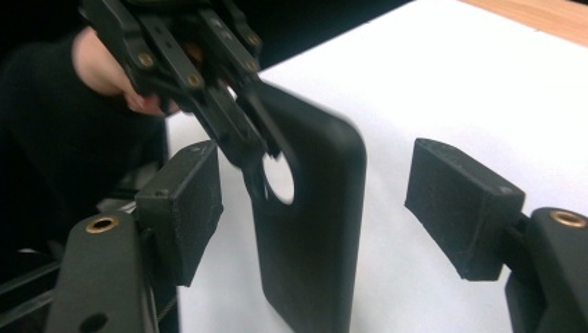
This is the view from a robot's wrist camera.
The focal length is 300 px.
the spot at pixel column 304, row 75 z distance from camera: 465 mm
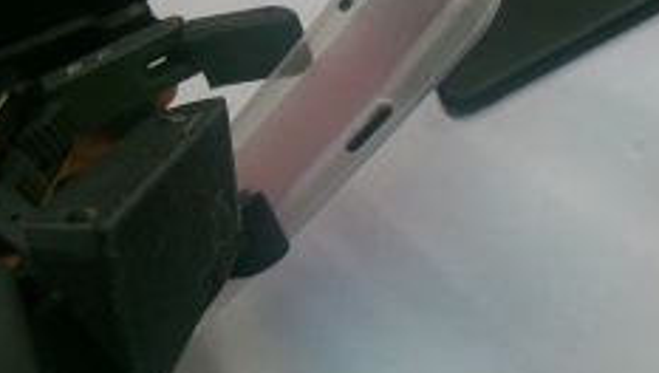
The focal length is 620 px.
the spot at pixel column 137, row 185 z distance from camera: 77 mm
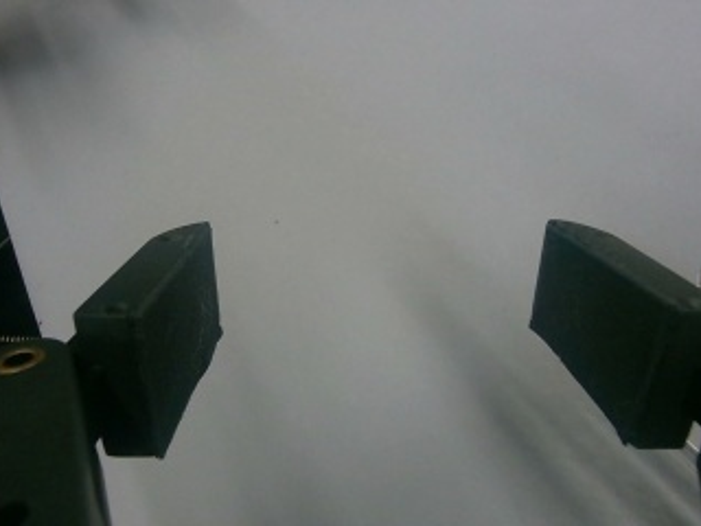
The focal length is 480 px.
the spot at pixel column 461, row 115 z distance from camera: 195 mm
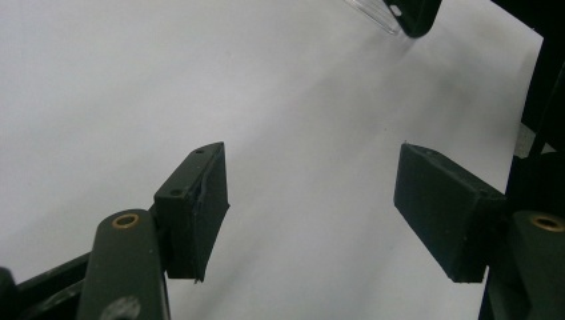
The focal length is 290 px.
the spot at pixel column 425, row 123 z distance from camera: 257 mm
